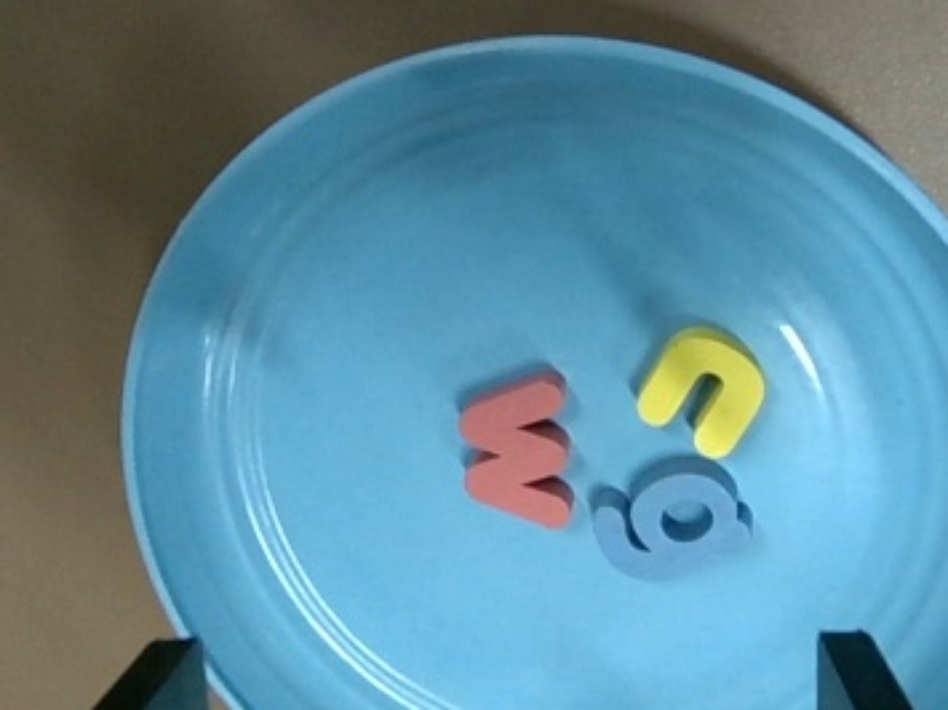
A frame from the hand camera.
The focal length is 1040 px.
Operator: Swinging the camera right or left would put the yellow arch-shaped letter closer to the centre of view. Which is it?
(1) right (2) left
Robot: 1
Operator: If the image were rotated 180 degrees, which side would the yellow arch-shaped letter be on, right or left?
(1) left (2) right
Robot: 1
